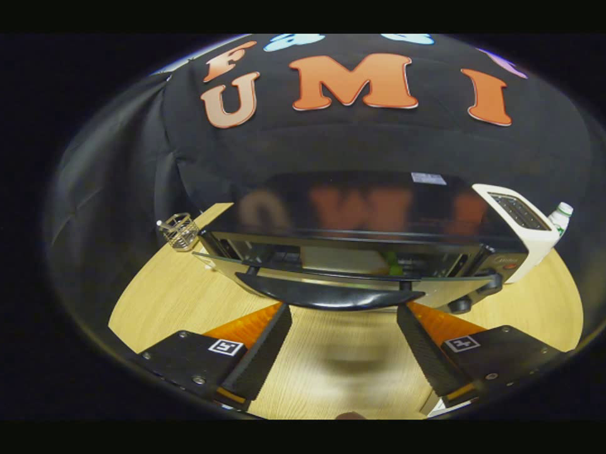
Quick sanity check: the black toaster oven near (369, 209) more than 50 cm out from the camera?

nope

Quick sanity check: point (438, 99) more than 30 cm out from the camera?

yep

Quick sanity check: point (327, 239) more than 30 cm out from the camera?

nope

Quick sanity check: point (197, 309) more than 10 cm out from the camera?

yep

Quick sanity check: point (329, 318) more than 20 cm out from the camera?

yep

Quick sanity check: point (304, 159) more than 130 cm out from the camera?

nope

